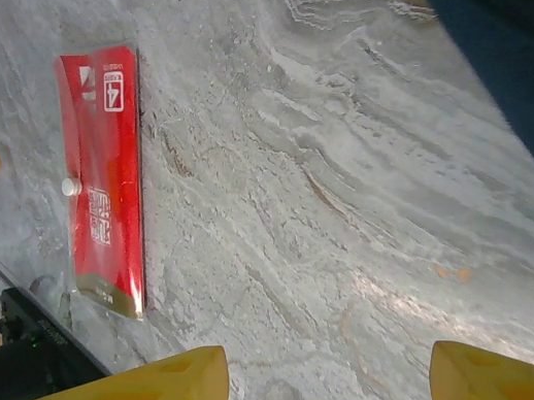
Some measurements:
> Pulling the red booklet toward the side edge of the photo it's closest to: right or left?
Left
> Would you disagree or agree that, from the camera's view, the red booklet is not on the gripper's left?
Disagree
